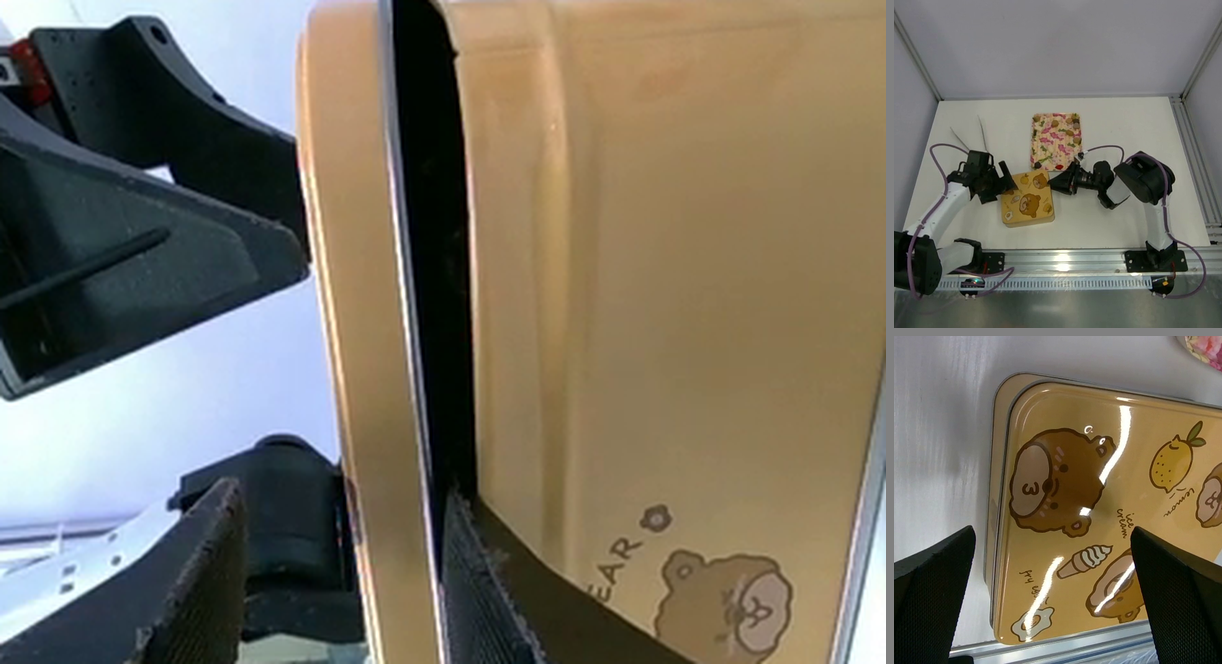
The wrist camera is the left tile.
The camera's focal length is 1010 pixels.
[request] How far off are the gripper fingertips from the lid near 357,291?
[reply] 1.5 inches
